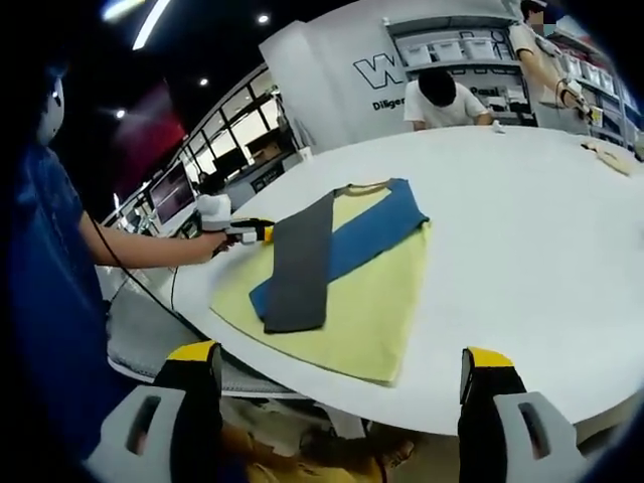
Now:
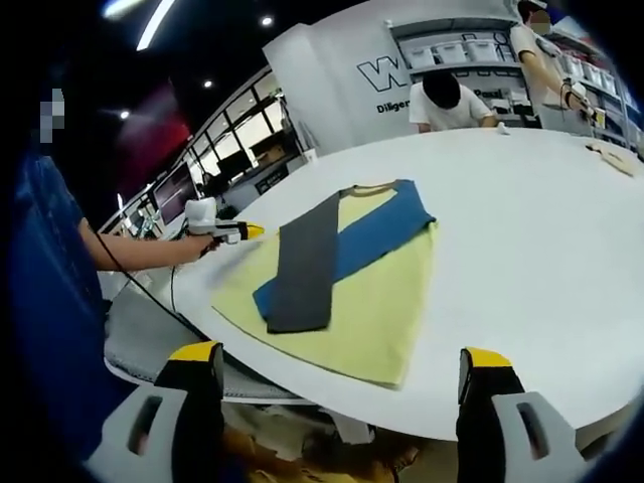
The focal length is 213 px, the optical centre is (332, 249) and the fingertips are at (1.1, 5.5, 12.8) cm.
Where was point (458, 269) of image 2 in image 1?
[451, 268]
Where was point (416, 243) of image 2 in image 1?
[409, 242]
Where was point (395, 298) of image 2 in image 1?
[389, 297]
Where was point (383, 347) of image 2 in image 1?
[377, 345]
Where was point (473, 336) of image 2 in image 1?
[468, 335]
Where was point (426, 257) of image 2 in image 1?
[419, 256]
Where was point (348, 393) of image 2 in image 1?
[345, 391]
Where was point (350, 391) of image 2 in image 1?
[347, 389]
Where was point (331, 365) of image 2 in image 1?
[327, 364]
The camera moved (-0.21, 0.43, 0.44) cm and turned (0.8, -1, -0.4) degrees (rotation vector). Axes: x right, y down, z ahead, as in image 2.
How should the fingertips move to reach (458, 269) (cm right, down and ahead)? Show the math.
In image 1: (451, 268)
Lens distortion: too large to triangulate
Depth ≈ 22.6 cm
Right of the camera ≈ 15.3 cm
Down from the camera ≈ 2.4 cm
From the fingertips = (right, down, depth) − fingertips = (15.3, 2.4, 22.6) − (1.1, 5.5, 12.8) = (14.2, -3.1, 9.8) cm
Between the fingers? no
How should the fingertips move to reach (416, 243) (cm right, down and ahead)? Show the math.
In image 1: (409, 242)
Lens distortion: small
Corrected for the turn = (409, 242) rotated by (-0.8, 1, 0.4) degrees = (413, 245)
Parallax in x = 413 − 416 = -3 px, too small to triangulate
Depth ≈ 29.7 cm
Right of the camera ≈ 12.3 cm
Down from the camera ≈ -0.9 cm
From the fingertips = (right, down, depth) − fingertips = (12.3, -0.9, 29.7) − (1.1, 5.5, 12.8) = (11.2, -6.4, 16.9) cm
Between the fingers? no
